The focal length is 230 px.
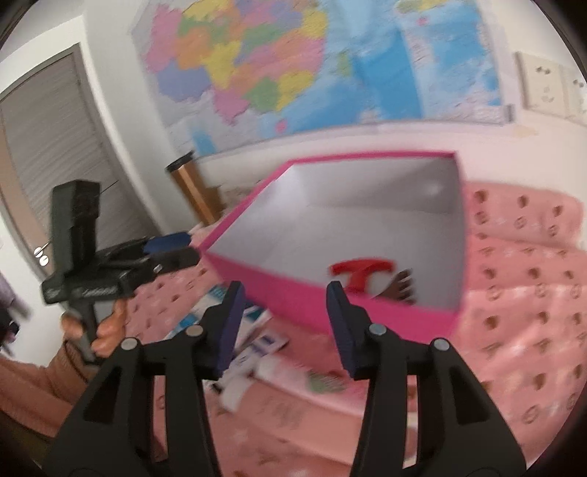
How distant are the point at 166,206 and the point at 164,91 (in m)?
0.752

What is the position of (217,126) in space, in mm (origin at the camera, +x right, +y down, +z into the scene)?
(-172, -268, 519)

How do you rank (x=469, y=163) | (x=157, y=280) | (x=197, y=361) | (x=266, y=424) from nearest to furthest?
(x=197, y=361) → (x=266, y=424) → (x=469, y=163) → (x=157, y=280)

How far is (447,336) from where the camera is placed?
11.3 cm

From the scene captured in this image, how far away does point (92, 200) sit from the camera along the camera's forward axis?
0.573 feet

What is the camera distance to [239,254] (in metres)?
0.334

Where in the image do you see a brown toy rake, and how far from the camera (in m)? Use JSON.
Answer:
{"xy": [398, 290], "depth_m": 0.225}

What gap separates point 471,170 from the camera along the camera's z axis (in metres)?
0.247

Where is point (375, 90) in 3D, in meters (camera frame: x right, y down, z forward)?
(0.136, -0.209, 0.269)

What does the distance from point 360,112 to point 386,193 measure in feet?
0.447

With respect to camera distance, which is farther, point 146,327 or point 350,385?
point 146,327

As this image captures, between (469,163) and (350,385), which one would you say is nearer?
(350,385)

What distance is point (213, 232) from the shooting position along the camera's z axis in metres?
0.295

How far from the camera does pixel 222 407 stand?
18.8 cm

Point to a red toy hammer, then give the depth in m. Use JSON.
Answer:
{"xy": [361, 269], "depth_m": 0.262}

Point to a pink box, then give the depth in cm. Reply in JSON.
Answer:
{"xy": [293, 301], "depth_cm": 20.3}

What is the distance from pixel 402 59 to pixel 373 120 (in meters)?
0.116

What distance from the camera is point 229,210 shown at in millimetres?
612

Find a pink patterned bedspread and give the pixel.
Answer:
[521, 293]

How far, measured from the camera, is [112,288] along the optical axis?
5.11 inches

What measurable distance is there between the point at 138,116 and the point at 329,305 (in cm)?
108.9
